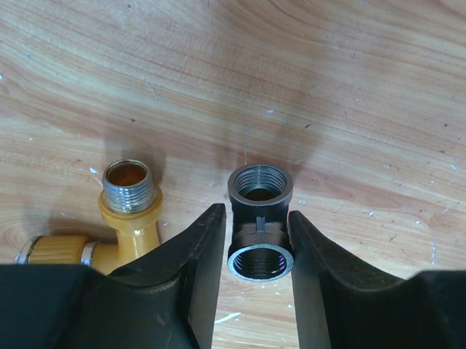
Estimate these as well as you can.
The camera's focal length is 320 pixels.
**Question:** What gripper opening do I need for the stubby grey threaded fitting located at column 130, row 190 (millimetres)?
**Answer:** 21 mm

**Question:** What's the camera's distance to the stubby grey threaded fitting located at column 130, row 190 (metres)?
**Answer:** 0.130 m

